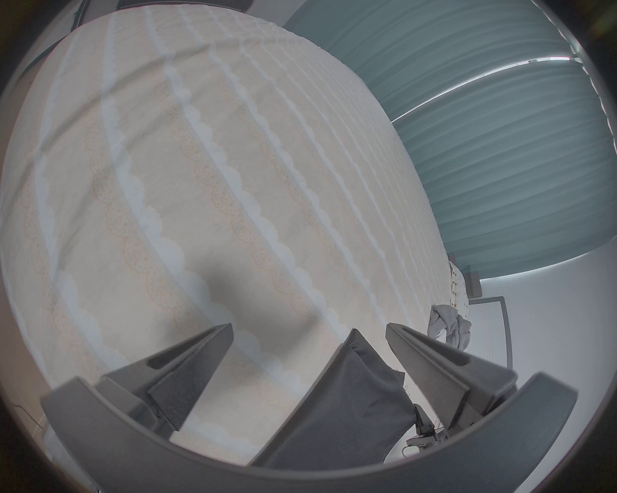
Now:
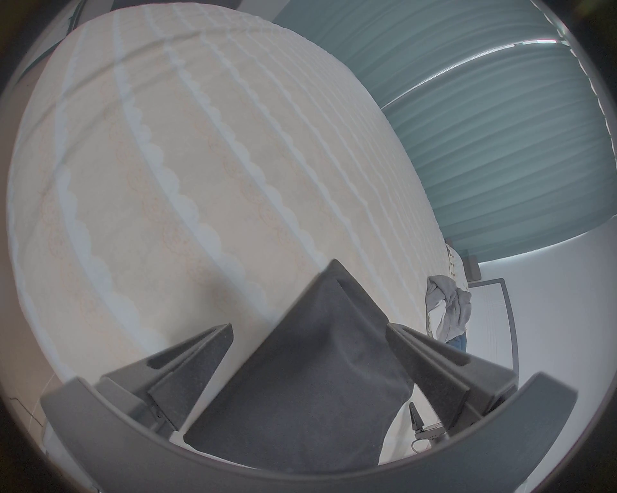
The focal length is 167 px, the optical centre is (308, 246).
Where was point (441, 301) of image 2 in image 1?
[442, 331]
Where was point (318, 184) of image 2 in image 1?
[343, 250]
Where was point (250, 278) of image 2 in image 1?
[285, 367]
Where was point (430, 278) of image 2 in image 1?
[433, 307]
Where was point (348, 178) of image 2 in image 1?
[369, 231]
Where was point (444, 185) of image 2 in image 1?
[451, 201]
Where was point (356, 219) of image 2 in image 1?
[374, 276]
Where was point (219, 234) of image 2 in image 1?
[256, 336]
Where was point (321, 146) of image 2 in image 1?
[345, 199]
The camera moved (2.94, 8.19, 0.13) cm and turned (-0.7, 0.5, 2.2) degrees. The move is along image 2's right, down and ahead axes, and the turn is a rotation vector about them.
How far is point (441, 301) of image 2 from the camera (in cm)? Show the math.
Match in image 1: (442, 331)
Lens distortion: too large to triangulate
Estimated depth ≈ 41.7 cm
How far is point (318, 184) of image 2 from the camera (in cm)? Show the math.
Match in image 1: (343, 250)
Lens distortion: small
With the camera's turn undone = (343, 250) rotated by (0.7, -0.5, -2.2) degrees = (342, 247)
Disparity in y = 247 - 184 = 63 px
Pixels from centre = 247 - 246 = 1 px
Depth = (focal length * move down - pixels from centre * move ahead) / disparity = (167 * 8.19 - 1 * 0.13) / 63 = (1367.73 - 0.13) / 63 = 1367.6 / 63 = 21.7 cm
